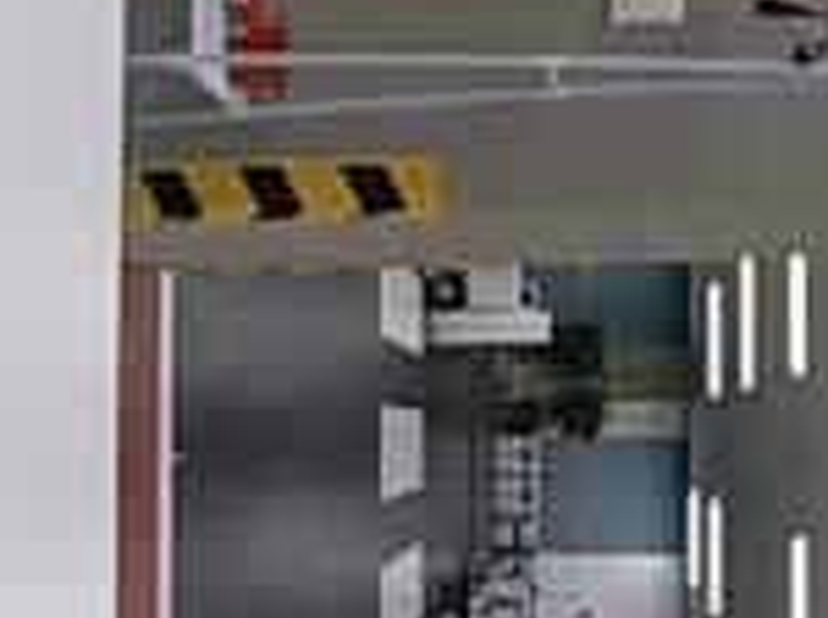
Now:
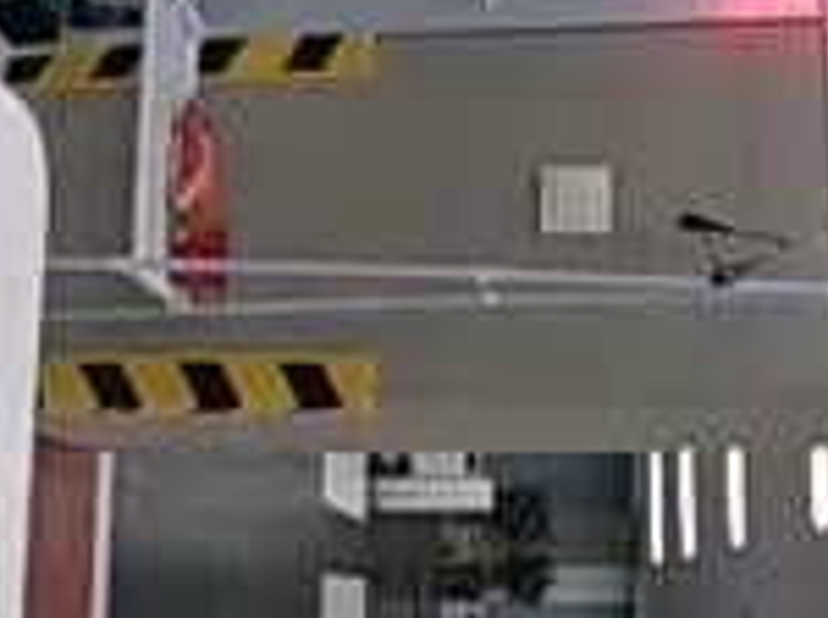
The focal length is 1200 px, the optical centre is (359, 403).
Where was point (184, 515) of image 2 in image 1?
[244, 346]
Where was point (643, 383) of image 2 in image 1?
[714, 179]
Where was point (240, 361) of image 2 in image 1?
[301, 165]
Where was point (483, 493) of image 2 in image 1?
[539, 326]
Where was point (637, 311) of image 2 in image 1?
[711, 104]
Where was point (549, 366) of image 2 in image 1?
[618, 164]
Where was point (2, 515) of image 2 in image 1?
[96, 212]
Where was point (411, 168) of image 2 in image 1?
out of view
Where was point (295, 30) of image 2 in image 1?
out of view
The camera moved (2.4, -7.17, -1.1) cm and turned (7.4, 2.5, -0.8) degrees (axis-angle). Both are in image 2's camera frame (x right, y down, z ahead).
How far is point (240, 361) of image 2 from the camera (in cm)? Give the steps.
Same point in image 1: (301, 165)
Lens distortion: small
Corrected for the turn = (301, 165) rotated by (-7.4, -2.5, 0.8) degrees = (252, 321)
Parallax in y = 321 - 361 = -40 px
Pixels from centre = 321 - 403 = -82 px
Depth = (focal length * move down - pixels from centre * move ahead) / parallax = (1200 * (-7.17) - (-82) * (-1.1)) / (-40) = (-8604 - 90.2) / (-40) = -8694.2 / (-40) = 217.4 cm
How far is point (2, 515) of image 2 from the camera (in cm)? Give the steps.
Same point in image 1: (96, 212)
Lens distortion: small
Corrected for the turn = (96, 212) rotated by (-7.4, -2.5, 0.8) degrees = (46, 363)
Parallax in y = 363 - 515 = -152 px
Pixels from centre = 363 - 403 = -40 px
Depth = (focal length * move down - pixels from centre * move ahead) / parallax = (1200 * (-7.17) - (-40) * (-1.1)) / (-152) = (-8604 - 44) / (-152) = -8648 / (-152) = 56.9 cm
